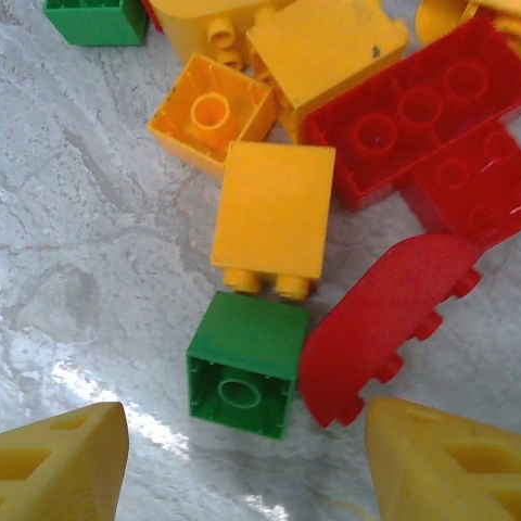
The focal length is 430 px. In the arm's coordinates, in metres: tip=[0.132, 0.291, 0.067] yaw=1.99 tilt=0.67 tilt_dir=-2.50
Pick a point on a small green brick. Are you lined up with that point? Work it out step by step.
Small green brick: pixel (246, 364)
Going straight down, the gripper lands at: (269, 401)
Error right in the image: about -0.004 m
Error up in the image: about 0.011 m
Image right, in the arm's axes = (cos(yaw), sin(yaw)) = (cos(1.99), sin(1.99)) = (-0.407, 0.913)
Image up, in the arm's axes = (-sin(yaw), cos(yaw)) = (-0.913, -0.407)
Move = error right * image right + error up * image up = -0.004 * (-0.407, 0.913) + 0.011 * (-0.913, -0.407) = (-0.008, -0.008) m
Target = tip + move = (0.132, 0.291) + (-0.008, -0.008) = (0.124, 0.283) m
Distance to move = sqrt((-0.008)^2 + (-0.008)^2) = 0.011 m
Lined up (within 0.02 m)? 0.011 < 0.02, so yes
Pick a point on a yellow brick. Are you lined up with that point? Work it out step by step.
Yellow brick: pixel (274, 217)
Going straight down, the gripper lands at: (269, 401)
Error right in the image: about 0.005 m
Error up in the image: about 0.053 m
Image right, in the arm's axes = (cos(yaw), sin(yaw)) = (cos(1.99), sin(1.99)) = (-0.407, 0.913)
Image up, in the arm's axes = (-sin(yaw), cos(yaw)) = (-0.913, -0.407)
Move = error right * image right + error up * image up = 0.005 * (-0.407, 0.913) + 0.053 * (-0.913, -0.407) = (-0.050, -0.017) m
Target = tip + move = (0.132, 0.291) + (-0.050, -0.017) = (0.082, 0.274) m
Distance to move = sqrt((-0.050)^2 + (-0.017)^2) = 0.053 m
Lined up (within 0.02 m)? 0.053 >= 0.02, so no
